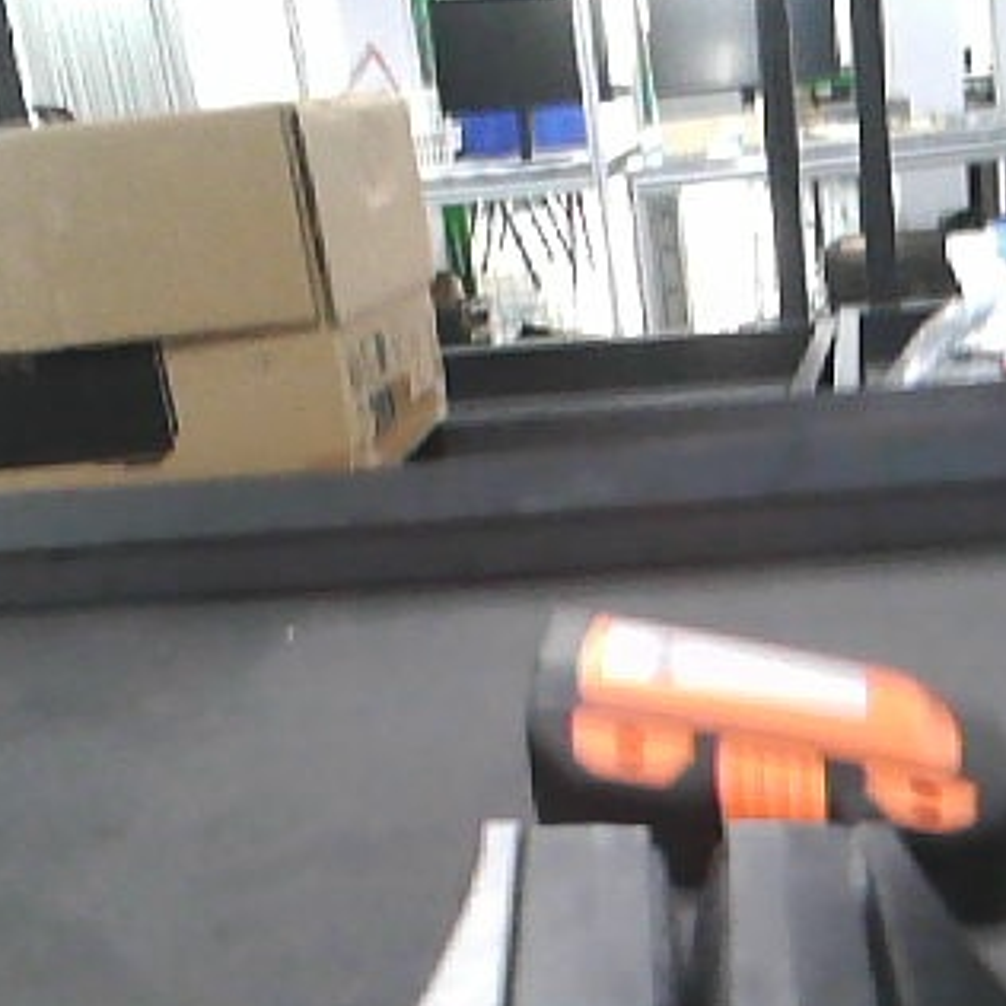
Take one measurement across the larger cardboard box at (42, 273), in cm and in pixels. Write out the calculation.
Physical span: about 22.3 cm
Opposite edges: (32, 133), (58, 486)
Span in pixels = sqrt((58 - 32)^2 + (486 - 133)^2) = 354 px
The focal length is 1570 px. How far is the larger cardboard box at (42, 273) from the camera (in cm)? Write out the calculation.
Distance = focal length * physical span / span in pixels = 1570 * 22.3 / 354 = 98.9 cm
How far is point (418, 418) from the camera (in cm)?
116.8
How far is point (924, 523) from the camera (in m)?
0.927
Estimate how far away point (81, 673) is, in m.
0.900
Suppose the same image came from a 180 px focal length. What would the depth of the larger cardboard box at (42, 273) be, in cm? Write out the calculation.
Distance = focal length * physical span / span in pixels = 180 * 22.3 / 354 = 11.3 cm
